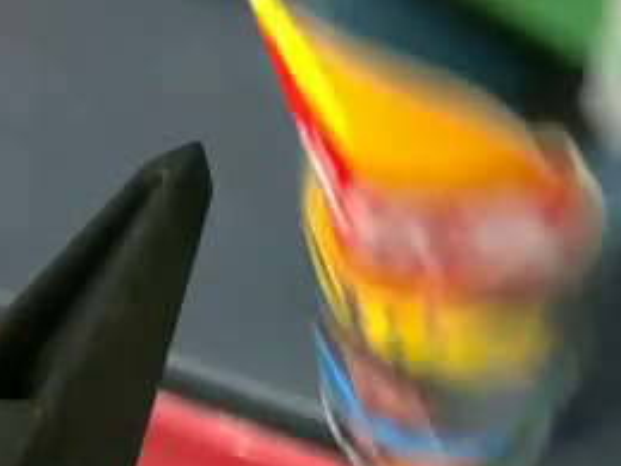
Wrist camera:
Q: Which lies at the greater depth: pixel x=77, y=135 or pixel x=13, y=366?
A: pixel x=77, y=135
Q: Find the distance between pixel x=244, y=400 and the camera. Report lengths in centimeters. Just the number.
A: 22.6
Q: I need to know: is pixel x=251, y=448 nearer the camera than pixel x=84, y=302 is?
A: no
